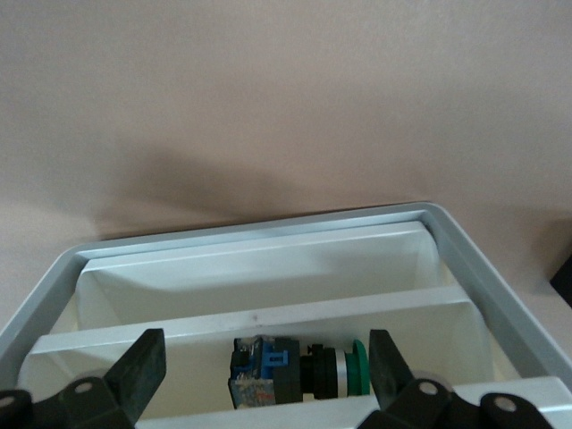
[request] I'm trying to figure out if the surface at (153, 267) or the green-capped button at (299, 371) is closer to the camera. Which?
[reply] The green-capped button at (299, 371).
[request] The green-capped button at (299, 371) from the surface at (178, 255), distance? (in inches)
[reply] 4.7in.
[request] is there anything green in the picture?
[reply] yes, there is
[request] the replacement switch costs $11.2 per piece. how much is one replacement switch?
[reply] $11.2
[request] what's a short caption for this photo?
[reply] a push-button part in a divided bin
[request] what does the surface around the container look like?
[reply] a plain beige surface
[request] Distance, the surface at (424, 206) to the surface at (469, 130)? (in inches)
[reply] 2.3in.
